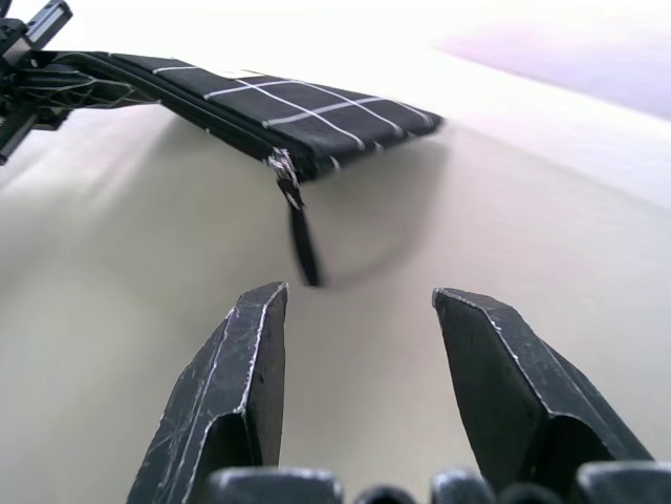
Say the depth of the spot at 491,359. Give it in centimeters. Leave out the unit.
7.0

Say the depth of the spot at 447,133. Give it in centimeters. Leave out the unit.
22.1

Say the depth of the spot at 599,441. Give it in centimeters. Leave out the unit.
5.5

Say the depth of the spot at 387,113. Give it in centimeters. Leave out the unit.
20.8

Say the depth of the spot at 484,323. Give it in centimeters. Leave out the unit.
7.4

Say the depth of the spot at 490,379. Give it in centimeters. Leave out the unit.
7.0

